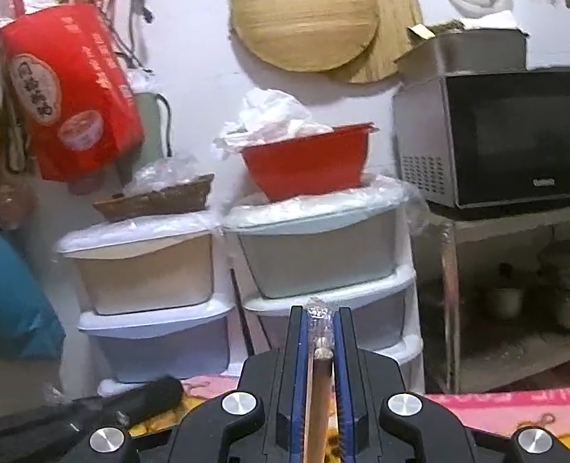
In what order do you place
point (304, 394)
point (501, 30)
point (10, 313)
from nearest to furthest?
point (304, 394) → point (501, 30) → point (10, 313)

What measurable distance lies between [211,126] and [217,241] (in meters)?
0.37

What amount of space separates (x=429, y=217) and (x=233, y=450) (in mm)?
875

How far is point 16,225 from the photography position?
3.202ft

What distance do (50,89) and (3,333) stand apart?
636 millimetres

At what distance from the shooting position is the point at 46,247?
1.07 meters

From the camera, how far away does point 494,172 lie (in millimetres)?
730

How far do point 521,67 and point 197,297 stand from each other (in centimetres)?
81.1

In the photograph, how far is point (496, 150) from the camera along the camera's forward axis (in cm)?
72.1

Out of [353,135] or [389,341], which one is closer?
[353,135]

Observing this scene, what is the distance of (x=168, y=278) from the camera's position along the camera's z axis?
2.633ft

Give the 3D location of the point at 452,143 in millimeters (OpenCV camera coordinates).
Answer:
(311, -164, 735)

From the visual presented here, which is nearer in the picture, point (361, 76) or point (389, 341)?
point (389, 341)

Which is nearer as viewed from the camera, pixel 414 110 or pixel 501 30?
pixel 501 30

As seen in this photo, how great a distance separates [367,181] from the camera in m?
0.85

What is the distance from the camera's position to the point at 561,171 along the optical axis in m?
0.70

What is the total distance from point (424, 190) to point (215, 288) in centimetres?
50.1

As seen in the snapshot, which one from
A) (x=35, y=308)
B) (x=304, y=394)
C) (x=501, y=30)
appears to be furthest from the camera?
(x=35, y=308)

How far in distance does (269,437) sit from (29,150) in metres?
1.21

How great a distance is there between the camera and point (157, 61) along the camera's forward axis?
1022 millimetres

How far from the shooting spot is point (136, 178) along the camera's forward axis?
833 millimetres

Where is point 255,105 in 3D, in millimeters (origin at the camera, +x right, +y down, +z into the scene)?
(-67, -274, 899)

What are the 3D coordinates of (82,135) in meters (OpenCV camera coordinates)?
(-0.451, -0.207, 0.847)
